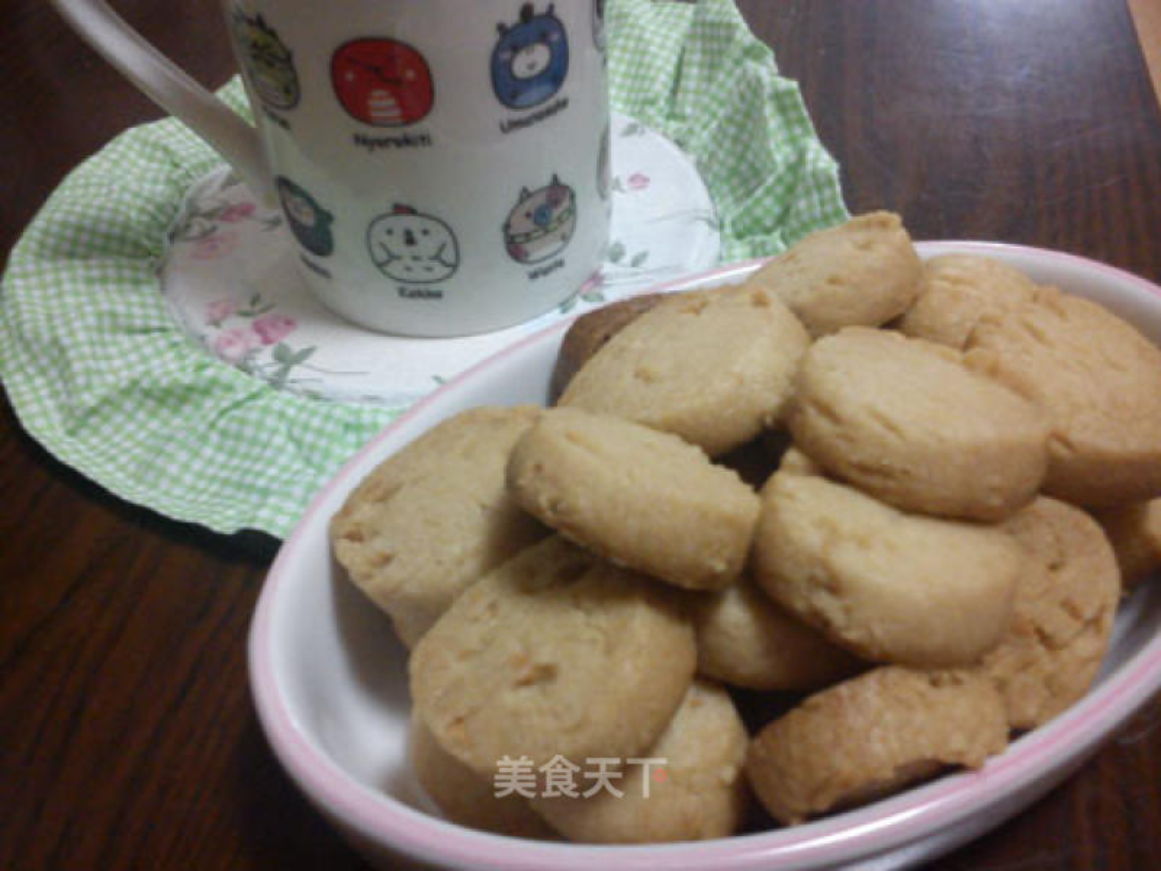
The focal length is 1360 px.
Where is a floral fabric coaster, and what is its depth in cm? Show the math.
Position in the image: (401, 370)
Endpoints: (179, 318), (714, 227)
Span in the image = sqrt((714 - 179)**2 + (318 - 227)**2) = 543 px
True span ~ 14.0 cm
Distance = focal length * true span / span in the image = 1360 * 14.0 / 543 = 35.1 cm
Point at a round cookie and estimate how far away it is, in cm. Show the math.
Position in the image: (553, 661)
Endpoints: (411, 693), (692, 632)
Span in the image = sqrt((692 - 411)**2 + (693 - 632)**2) = 288 px
True span ~ 4.4 cm
Distance = focal length * true span / span in the image = 1360 * 4.4 / 288 = 20.8 cm
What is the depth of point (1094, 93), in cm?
41.5
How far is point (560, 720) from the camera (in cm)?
20.2
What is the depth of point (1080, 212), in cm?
36.4
